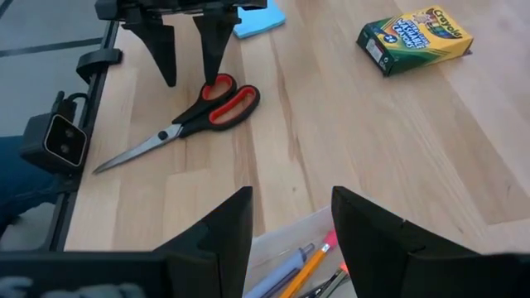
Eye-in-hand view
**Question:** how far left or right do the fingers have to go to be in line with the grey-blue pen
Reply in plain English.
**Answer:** The arm's lateral step to align the jaws with the grey-blue pen is 11 mm to the right.

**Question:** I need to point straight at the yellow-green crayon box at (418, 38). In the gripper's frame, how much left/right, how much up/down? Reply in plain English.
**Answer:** In the gripper's own frame, pointing the fingers straight at the yellow-green crayon box at (418, 38) calls for a shift of 167 mm to the right and 69 mm up.

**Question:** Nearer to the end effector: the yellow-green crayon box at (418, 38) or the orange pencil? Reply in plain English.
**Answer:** Among the orange pencil and the yellow-green crayon box, the end effector's fingertips are closer to the orange pencil.

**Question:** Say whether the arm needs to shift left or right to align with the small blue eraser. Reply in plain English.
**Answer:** Relative to the gripper, the small blue eraser is on the left.

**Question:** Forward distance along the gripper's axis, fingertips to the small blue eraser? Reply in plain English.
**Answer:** The forward distance from the fingertips along the gripper's axis to the small blue eraser is 326 mm.

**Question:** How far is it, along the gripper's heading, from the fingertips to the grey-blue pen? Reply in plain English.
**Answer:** Measured along the approach axis, the fingertips are short of the grey-blue pen by 71 mm.

